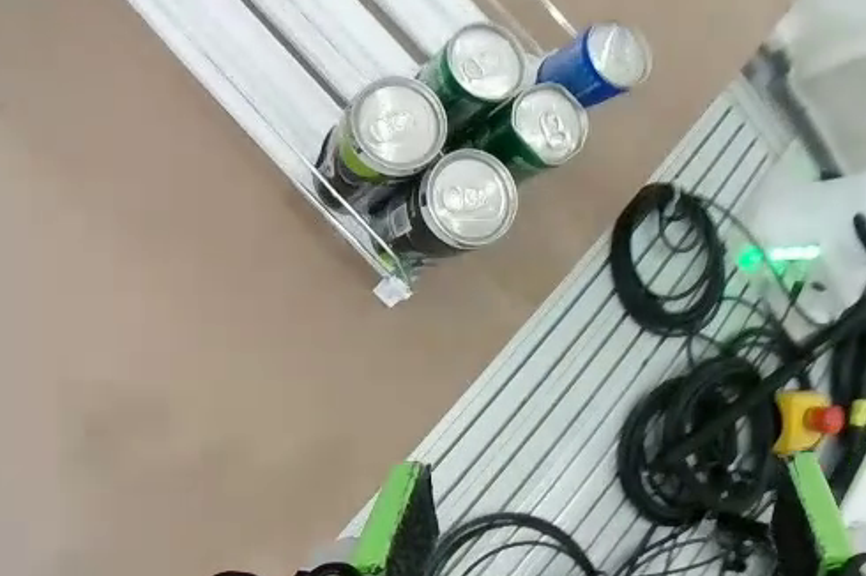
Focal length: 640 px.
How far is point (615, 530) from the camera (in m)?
0.712
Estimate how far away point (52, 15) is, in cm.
37.0
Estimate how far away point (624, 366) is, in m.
0.732
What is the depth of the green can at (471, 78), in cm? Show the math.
Actual size ≈ 4.5 cm
Opposite edges: (444, 48), (495, 105)
Size in the image = sqrt((495 - 444)^2 + (105 - 48)^2) = 76 px
Distance = focal length * actual size / size in the image = 640 * 4.5 / 76 = 37.9 cm
